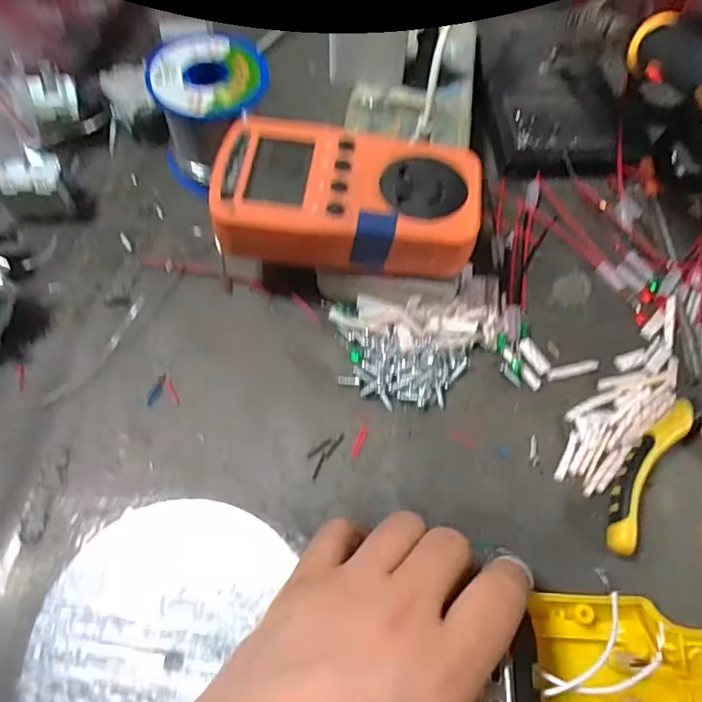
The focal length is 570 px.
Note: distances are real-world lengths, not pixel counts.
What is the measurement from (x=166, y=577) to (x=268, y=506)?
0.056 m

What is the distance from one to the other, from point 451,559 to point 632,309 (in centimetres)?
20.1

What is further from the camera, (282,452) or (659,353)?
(659,353)

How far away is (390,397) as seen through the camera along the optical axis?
0.962ft

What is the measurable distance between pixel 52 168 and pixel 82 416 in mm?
143

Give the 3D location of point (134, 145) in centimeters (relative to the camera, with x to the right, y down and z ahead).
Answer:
(-13.8, -13.1, 36.6)

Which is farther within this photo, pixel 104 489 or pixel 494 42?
pixel 494 42

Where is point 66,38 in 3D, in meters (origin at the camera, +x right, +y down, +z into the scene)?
(-0.181, -0.199, 0.366)

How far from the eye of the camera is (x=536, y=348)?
0.312 meters

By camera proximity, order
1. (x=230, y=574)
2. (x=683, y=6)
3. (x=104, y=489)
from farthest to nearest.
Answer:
(x=683, y=6) > (x=104, y=489) > (x=230, y=574)

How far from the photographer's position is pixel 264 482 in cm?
27.5

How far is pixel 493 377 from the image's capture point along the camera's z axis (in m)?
0.304

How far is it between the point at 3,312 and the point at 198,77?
16.1cm

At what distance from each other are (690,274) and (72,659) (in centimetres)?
36.4

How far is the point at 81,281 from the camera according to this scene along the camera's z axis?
0.320 metres

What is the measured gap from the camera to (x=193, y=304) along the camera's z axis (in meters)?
0.317

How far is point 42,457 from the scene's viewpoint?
0.890 feet

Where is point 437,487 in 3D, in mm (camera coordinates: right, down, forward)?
(41, 66, 276)

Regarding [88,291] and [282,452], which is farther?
[88,291]

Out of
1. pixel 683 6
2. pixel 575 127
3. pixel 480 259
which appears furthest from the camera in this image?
pixel 683 6

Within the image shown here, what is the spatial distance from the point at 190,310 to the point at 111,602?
0.150m

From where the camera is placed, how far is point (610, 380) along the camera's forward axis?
0.306 m

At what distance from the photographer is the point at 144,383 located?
29.2 cm
